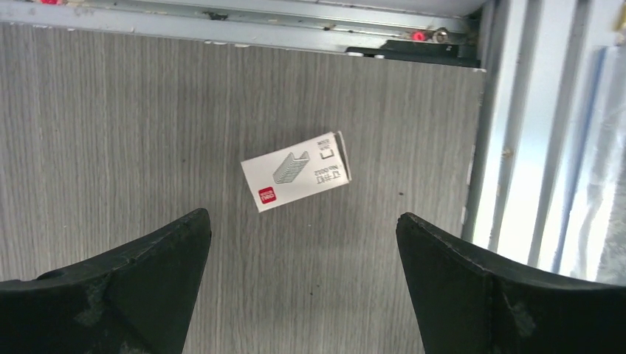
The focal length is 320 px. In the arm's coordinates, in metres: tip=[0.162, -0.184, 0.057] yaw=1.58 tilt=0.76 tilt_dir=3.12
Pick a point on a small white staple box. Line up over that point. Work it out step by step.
Small white staple box: at (298, 171)
Going straight down, the gripper lands at: (301, 200)
Gap right in the picture ≈ -0.002 m
Gap up in the picture ≈ 0.019 m
Picture right, in the arm's axes = (cos(yaw), sin(yaw)) = (cos(1.58), sin(1.58)) = (-0.009, 1.000)
Picture up, in the arm's axes = (-sin(yaw), cos(yaw)) = (-1.000, -0.009)
Move = gap right × picture right + gap up × picture up = -0.002 × (-0.009, 1.000) + 0.019 × (-1.000, -0.009) = (-0.019, -0.002) m
New position = tip + move = (0.162, -0.184) + (-0.019, -0.002) = (0.143, -0.186) m
Distance to move = √((-0.019)² + (-0.002)²) = 0.019 m
Lined up to begin with (within 0.02 m)? 0.019 < 0.02, so yes
